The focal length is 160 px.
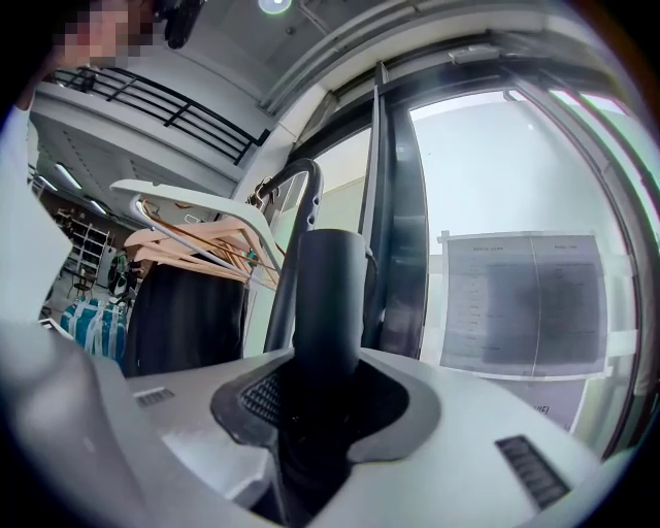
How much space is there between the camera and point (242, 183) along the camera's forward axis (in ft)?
3.293

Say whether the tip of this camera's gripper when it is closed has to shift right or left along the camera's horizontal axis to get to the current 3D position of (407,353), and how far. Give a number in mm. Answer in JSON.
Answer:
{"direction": "right", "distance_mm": 186}

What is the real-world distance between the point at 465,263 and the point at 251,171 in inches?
55.44

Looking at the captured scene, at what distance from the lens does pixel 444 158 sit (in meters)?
0.388

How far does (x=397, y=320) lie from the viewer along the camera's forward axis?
34.8 cm

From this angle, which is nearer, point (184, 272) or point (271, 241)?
point (271, 241)

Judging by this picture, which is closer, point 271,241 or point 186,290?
point 271,241

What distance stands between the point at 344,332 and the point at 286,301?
0.086 meters

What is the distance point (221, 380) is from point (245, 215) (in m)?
0.284

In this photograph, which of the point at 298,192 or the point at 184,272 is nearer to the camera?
the point at 184,272

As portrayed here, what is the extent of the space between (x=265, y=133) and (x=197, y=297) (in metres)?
1.671

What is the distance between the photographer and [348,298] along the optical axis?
0.075 meters

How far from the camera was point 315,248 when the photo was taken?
3.07 inches

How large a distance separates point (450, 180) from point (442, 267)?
0.908 ft

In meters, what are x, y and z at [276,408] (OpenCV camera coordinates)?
(-0.031, 0.084, 0.071)

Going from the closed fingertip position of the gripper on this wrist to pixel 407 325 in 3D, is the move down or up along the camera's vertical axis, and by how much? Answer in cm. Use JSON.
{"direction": "down", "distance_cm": 8.2}

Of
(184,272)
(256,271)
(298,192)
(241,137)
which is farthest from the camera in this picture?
(241,137)

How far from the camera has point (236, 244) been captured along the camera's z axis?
18.89 inches

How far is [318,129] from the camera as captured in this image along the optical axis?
3.382 ft

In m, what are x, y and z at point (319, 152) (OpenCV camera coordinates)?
(-0.088, -0.986, 1.152)

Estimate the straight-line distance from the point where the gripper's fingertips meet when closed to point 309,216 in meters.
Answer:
0.130

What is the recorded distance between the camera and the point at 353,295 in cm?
7.6

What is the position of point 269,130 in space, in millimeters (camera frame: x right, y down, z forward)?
(-616, -1413, 1242)

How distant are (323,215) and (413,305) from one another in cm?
61.5

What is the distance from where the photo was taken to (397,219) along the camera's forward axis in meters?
0.426

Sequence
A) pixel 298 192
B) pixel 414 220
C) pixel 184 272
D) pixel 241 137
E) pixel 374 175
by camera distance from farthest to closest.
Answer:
pixel 241 137, pixel 298 192, pixel 184 272, pixel 374 175, pixel 414 220

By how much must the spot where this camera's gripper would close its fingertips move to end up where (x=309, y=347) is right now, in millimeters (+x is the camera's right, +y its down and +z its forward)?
(-4, -10, -29)
